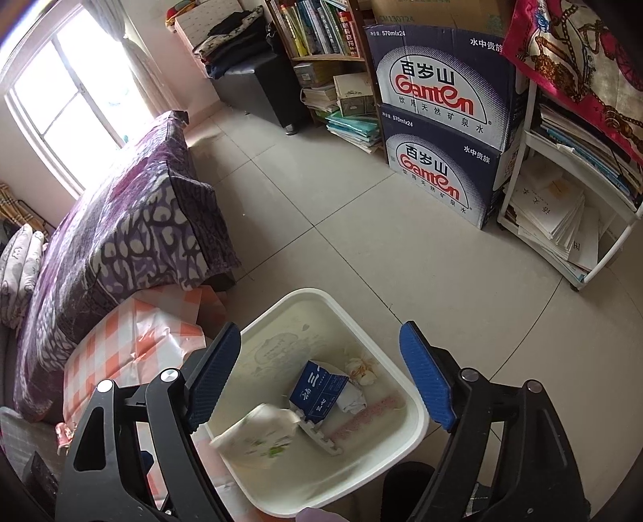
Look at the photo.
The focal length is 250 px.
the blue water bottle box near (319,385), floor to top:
92 millimetres
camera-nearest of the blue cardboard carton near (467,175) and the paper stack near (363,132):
the blue cardboard carton
